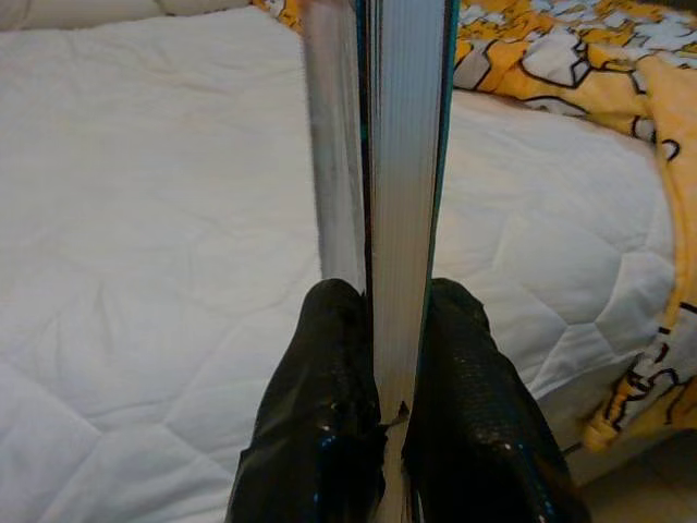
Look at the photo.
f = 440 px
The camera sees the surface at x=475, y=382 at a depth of 60 millimeters.
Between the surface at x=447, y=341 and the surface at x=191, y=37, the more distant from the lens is the surface at x=191, y=37.
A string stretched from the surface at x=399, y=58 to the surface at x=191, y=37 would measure 1046 millimeters.
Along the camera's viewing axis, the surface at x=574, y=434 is 536 millimeters out.
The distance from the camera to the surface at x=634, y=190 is 491 millimeters.
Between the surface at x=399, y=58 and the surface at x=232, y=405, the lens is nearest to the surface at x=399, y=58.
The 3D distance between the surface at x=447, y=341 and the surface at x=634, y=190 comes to 530 millimeters.
